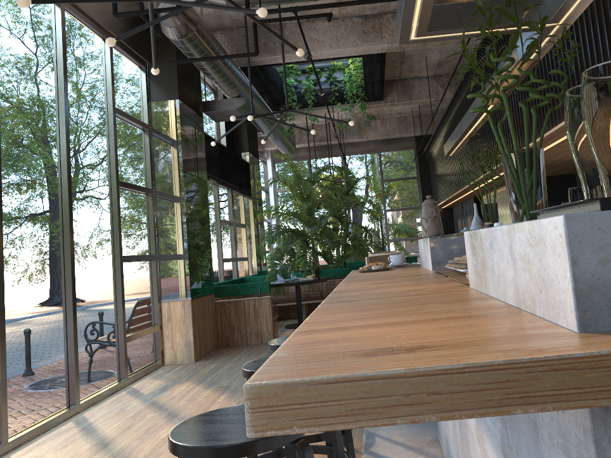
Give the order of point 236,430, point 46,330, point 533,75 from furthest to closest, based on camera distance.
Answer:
point 46,330 > point 533,75 > point 236,430

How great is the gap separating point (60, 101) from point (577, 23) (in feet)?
14.7

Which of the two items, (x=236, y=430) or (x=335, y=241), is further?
(x=335, y=241)

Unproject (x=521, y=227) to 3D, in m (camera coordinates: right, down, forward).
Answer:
(0.36, 0.00, 0.90)

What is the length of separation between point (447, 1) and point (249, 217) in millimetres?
6937

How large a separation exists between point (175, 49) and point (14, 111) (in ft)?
9.95

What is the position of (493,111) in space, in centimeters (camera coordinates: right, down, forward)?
(93, -58, 269)

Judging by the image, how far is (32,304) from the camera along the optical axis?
186 inches

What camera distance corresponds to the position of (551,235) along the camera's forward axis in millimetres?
758

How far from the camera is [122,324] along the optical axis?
6.14 metres

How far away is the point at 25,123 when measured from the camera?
4777 mm

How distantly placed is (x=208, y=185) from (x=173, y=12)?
637cm

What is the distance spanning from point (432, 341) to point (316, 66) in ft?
36.1

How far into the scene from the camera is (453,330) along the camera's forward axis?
82 cm

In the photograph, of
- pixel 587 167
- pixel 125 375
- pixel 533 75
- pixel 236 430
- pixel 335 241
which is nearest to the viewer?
pixel 587 167

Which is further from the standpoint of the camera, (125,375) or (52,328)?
(125,375)

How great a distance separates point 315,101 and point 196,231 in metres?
4.35

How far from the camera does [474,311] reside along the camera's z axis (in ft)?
3.27

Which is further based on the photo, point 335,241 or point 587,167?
point 335,241

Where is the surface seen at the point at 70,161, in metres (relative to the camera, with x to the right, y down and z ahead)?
(-2.13, -0.62, 5.30)

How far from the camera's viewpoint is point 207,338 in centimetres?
767

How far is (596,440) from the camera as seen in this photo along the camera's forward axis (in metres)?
0.69

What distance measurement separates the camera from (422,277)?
2.15 meters
